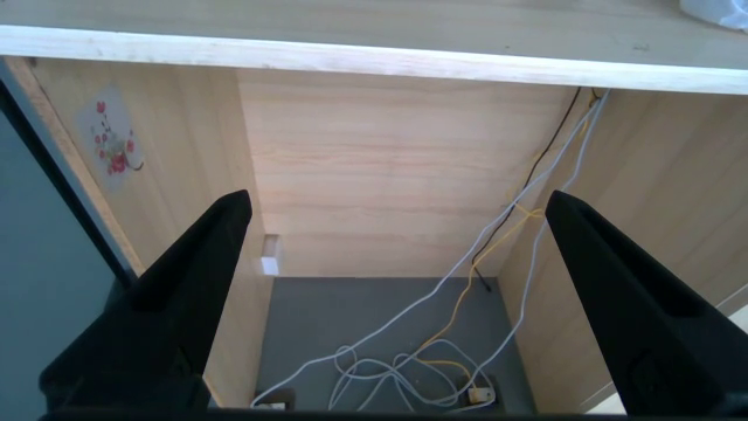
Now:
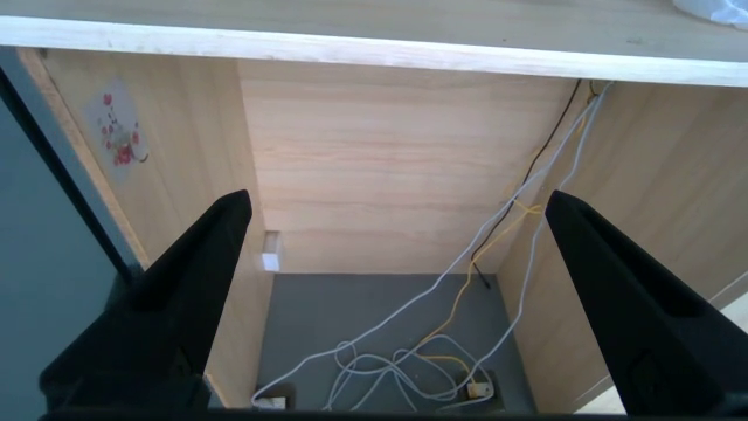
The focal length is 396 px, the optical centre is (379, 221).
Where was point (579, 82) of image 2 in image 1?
[581, 87]
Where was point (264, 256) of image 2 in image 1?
[263, 260]
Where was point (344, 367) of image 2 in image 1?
[344, 372]
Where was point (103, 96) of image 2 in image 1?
[96, 104]
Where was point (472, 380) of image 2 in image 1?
[473, 385]
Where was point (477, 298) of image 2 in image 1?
[478, 302]
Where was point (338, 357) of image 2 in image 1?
[338, 362]
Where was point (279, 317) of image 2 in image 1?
[279, 321]
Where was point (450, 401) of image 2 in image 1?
[451, 406]
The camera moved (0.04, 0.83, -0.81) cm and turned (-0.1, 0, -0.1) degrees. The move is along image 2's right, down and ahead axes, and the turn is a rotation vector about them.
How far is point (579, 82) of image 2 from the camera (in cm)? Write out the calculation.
Same point in image 1: (581, 87)
Lens distortion: small
With the camera's turn undone = (581, 87) rotated by (0.1, 0, 0.1) degrees = (581, 87)
Parallax in y = 87 - 82 = 5 px, too small to triangulate
Depth ≈ 82.7 cm
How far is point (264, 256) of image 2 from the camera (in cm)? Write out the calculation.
Same point in image 1: (263, 260)
Lens distortion: small
With the camera's turn undone = (263, 260) rotated by (0.1, 0, 0.1) degrees = (263, 259)
Parallax in y = 259 - 256 = 3 px, too small to triangulate
Depth ≈ 104.6 cm
